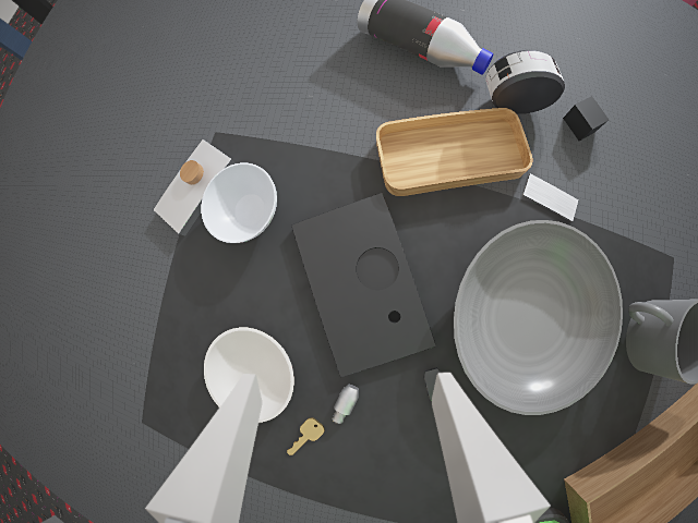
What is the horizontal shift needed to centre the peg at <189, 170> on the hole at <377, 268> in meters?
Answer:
approx. 0.24 metres
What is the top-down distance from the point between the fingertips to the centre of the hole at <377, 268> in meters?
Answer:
approx. 0.06 metres
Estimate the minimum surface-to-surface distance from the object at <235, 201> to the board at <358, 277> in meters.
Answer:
approx. 0.02 metres
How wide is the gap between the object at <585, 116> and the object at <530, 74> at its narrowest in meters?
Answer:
approx. 0.02 metres
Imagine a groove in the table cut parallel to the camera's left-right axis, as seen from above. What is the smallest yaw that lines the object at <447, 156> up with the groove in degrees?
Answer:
approx. 9°
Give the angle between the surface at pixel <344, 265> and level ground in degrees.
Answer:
approx. 0°
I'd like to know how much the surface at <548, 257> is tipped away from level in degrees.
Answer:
approx. 33°
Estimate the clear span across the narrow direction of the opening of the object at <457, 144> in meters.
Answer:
approx. 0.07 metres
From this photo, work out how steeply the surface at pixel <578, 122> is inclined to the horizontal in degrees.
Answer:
approx. 90°
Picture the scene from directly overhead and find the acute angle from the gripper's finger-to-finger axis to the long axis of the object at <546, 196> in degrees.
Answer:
approx. 26°
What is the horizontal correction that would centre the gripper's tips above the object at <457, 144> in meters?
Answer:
approx. 0.21 metres
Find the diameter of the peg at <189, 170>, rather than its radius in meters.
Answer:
approx. 0.03 metres
